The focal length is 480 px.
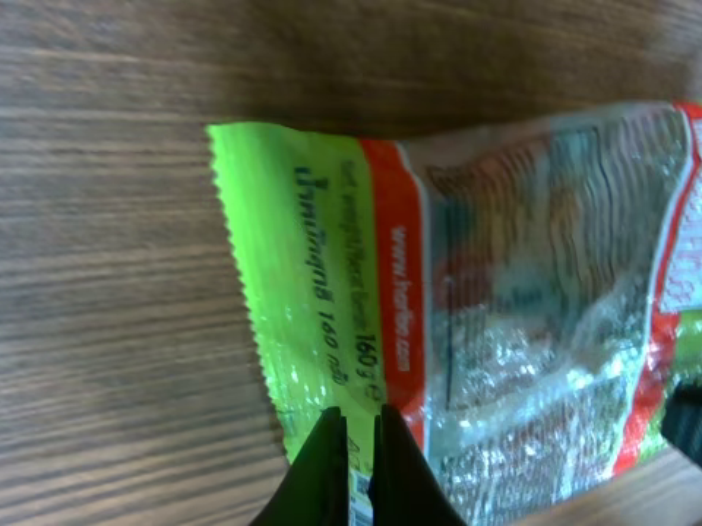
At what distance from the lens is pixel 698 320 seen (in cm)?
12.3

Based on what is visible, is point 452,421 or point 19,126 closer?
point 19,126

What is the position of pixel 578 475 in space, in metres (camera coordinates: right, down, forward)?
(0.067, 0.063, 0.137)

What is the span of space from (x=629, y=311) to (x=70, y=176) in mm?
123

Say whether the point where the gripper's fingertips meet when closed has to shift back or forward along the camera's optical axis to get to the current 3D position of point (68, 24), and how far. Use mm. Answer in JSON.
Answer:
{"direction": "back", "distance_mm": 23}

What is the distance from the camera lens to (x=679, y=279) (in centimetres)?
11.5

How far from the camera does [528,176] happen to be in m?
0.095

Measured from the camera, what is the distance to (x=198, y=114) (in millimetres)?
85

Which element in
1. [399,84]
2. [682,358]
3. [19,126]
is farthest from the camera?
[682,358]

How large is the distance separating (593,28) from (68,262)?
4.96 inches

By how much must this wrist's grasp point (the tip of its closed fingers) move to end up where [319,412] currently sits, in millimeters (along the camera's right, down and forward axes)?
(-9, 1, 16)

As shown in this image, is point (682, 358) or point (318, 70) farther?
point (682, 358)

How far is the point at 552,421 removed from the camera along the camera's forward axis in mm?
122

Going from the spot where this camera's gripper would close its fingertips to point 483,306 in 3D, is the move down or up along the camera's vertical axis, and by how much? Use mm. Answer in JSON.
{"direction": "up", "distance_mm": 25}

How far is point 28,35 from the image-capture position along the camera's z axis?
7.1 centimetres

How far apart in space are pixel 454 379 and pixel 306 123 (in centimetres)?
6.3

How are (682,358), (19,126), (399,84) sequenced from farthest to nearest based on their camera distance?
1. (682,358)
2. (399,84)
3. (19,126)

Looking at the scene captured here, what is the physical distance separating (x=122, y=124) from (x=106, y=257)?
0.081ft

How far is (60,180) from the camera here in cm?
8.0

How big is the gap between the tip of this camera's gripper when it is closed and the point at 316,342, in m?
0.020

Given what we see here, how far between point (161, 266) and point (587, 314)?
95 millimetres

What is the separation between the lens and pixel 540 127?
0.099 m

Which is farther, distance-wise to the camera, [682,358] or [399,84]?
[682,358]

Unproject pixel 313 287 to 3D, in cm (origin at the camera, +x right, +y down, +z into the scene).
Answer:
(-0.7, 0.5, 9.6)

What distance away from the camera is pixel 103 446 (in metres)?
0.105

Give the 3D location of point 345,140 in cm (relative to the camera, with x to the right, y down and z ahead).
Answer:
(-0.1, -2.2, 8.7)

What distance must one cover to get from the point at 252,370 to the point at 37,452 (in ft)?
0.150
